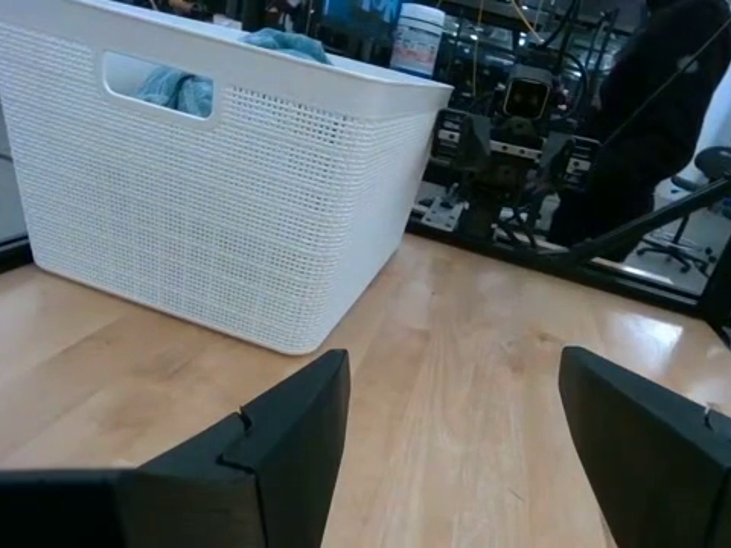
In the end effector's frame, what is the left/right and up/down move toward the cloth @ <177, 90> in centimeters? left: 19.0 centimetres and up: 6.3 centimetres
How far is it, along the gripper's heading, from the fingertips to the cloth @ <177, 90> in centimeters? 31.2 centimetres
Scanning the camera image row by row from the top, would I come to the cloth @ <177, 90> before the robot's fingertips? yes
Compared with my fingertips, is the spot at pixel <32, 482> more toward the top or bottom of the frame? bottom
